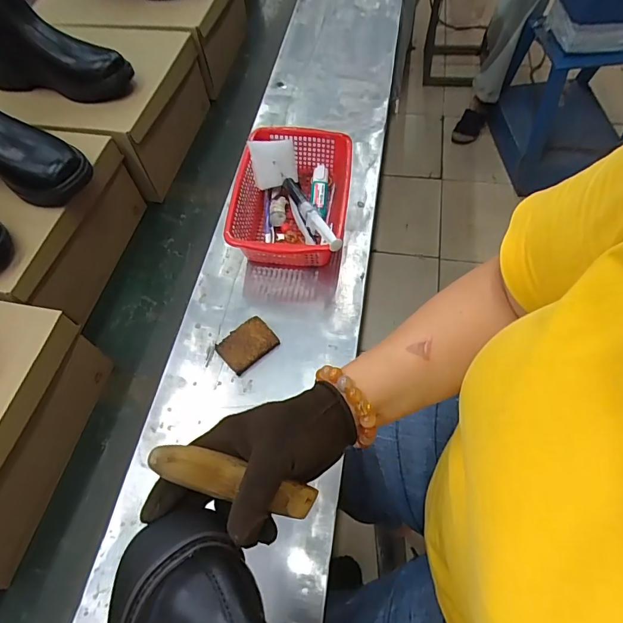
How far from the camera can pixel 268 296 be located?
0.57 meters

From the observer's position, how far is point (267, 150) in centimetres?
61.2

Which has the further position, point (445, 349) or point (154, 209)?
point (154, 209)

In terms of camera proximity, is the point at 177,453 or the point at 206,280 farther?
the point at 206,280

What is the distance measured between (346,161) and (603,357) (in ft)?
1.63

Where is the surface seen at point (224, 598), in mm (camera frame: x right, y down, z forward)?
(-43, 141, 211)

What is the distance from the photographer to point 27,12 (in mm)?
560

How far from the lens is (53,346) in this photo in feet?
1.46

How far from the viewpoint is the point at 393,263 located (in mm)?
1553

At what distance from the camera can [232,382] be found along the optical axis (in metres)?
0.51

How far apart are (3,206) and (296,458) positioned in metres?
0.50

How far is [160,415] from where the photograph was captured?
0.49 meters

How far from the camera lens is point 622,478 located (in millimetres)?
173

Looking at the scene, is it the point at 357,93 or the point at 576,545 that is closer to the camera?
the point at 576,545

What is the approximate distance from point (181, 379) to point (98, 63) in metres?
0.45

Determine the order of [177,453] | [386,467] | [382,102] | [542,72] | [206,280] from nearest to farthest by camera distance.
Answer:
1. [177,453]
2. [386,467]
3. [206,280]
4. [382,102]
5. [542,72]

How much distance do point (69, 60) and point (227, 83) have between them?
303 millimetres

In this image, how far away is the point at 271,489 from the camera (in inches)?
10.59

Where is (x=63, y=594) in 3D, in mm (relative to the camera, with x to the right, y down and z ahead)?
(-251, 286, 432)

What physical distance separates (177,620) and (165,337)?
39.1 cm

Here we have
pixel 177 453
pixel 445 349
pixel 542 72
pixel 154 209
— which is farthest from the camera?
pixel 542 72

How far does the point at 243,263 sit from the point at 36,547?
399 mm

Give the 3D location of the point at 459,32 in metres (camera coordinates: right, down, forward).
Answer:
(0.788, -1.485, 2.274)
